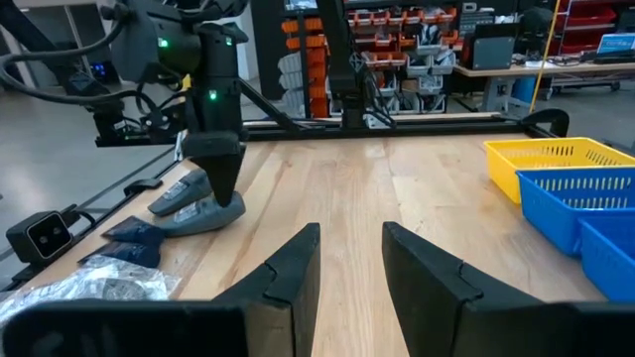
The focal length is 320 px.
- Horizontal alignment with the blue tray @ (598, 198) requires moving which way, left or right?
[A] right
[B] left
- [A]
- How far ahead, along the approach direction, is the blue tray @ (598, 198) from the gripper fingers?
[A] 26.0 cm
[B] 37.4 cm
- [A]
